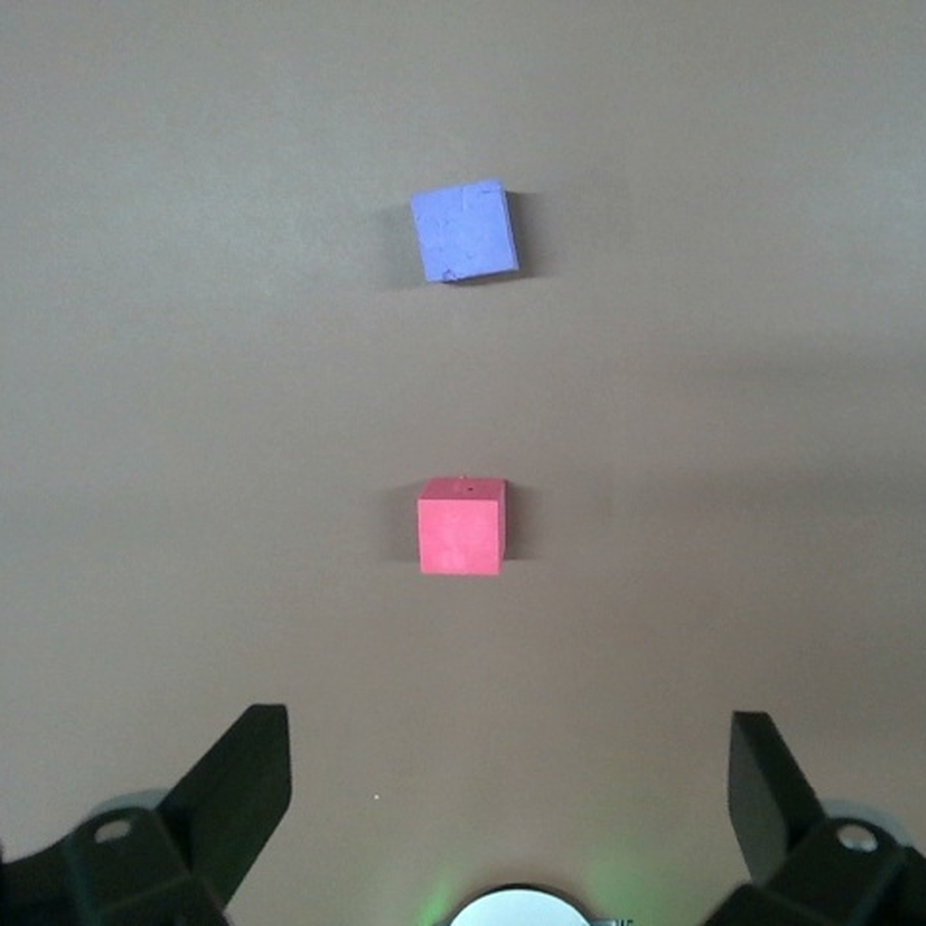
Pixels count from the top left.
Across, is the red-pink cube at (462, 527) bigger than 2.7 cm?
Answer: Yep.
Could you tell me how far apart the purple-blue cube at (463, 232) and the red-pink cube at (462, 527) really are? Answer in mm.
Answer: 211 mm.
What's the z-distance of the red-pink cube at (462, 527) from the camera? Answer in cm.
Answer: 55.8 cm.
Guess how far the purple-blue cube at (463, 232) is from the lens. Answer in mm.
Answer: 505 mm.
